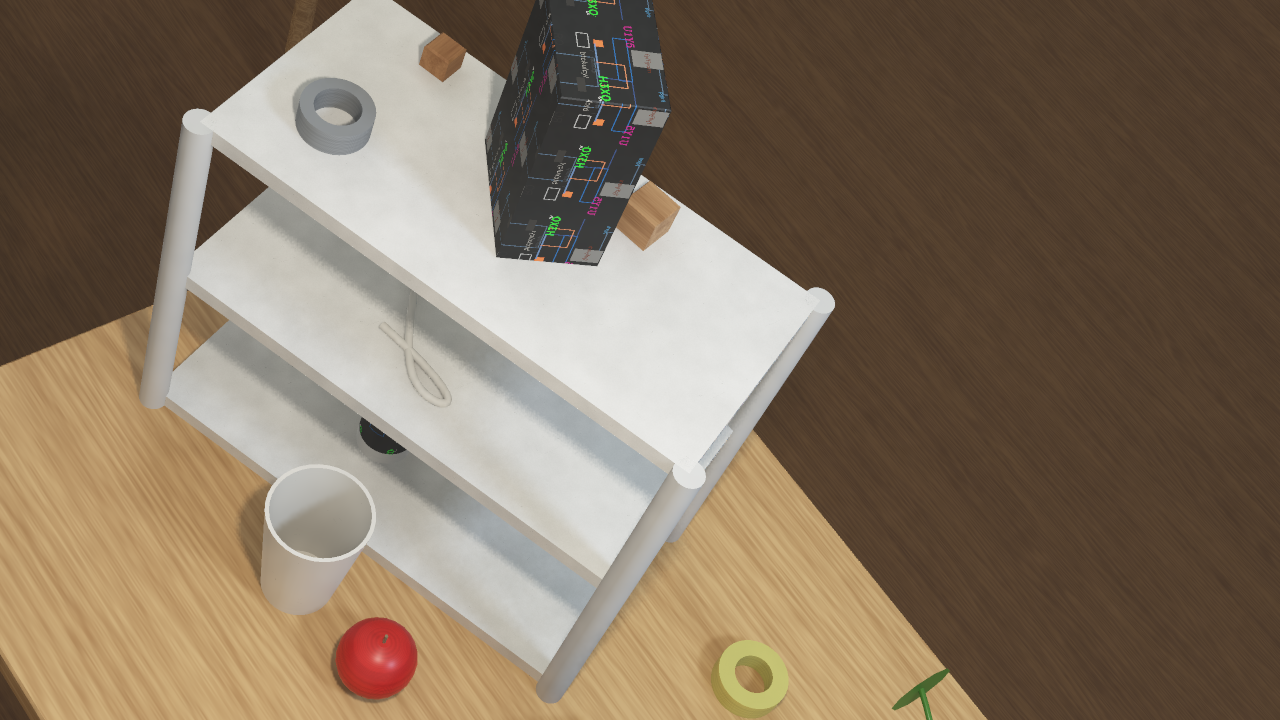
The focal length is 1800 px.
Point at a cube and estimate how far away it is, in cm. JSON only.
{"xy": [647, 215], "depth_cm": 119.7}
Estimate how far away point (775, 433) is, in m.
2.466
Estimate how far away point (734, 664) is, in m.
1.427
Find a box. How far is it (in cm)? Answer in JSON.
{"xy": [574, 128], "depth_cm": 107.6}
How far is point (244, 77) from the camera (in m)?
2.530
